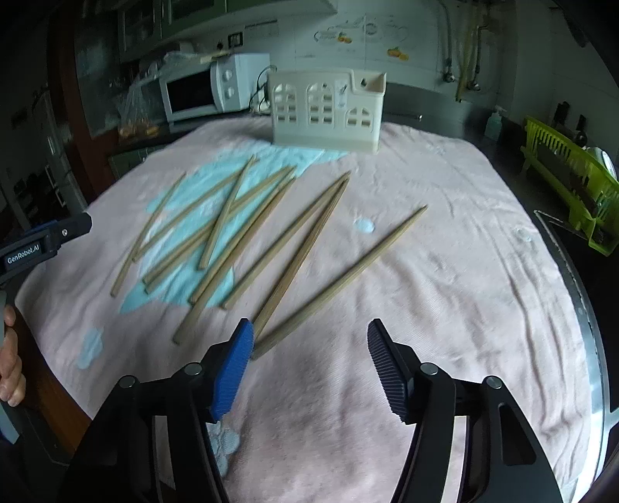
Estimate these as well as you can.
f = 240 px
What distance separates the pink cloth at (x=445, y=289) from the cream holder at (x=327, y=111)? 31.6 cm
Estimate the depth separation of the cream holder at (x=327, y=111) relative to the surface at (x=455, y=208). 7.4 cm
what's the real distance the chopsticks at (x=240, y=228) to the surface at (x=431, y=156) 37.0 cm
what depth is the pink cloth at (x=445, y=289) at 17.2 cm
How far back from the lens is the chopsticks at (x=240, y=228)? 23.0 cm
